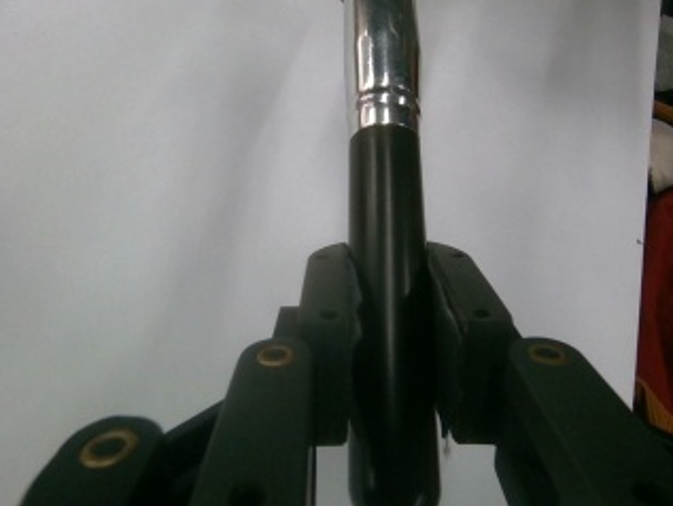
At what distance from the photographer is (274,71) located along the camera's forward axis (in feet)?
0.648

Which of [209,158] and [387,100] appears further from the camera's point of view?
[209,158]

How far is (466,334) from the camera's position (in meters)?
0.071

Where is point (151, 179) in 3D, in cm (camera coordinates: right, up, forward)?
(-6.7, 2.7, 16.7)

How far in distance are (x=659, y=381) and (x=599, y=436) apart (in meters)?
0.220

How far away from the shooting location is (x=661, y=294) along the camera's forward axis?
25.1cm

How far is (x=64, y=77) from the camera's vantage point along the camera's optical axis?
0.177 meters

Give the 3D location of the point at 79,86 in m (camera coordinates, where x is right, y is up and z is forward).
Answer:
(-0.099, 0.064, 0.177)

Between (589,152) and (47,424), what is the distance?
0.237 metres

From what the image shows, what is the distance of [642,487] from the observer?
4.7 centimetres

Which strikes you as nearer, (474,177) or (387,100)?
(387,100)

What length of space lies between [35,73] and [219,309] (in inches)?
4.64

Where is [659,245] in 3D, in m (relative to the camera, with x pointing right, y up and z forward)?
(0.194, 0.005, 0.273)

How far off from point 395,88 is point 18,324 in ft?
0.430

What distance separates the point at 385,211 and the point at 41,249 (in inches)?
4.91

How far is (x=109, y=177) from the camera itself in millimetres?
164

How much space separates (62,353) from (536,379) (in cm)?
13.5

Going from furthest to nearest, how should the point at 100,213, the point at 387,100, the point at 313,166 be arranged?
the point at 313,166 → the point at 100,213 → the point at 387,100

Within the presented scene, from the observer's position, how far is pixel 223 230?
0.539ft

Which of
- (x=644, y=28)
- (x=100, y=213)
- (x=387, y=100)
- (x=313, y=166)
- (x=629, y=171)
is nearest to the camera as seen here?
(x=387, y=100)

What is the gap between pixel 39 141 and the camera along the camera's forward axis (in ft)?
0.541

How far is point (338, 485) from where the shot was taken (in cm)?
13.2
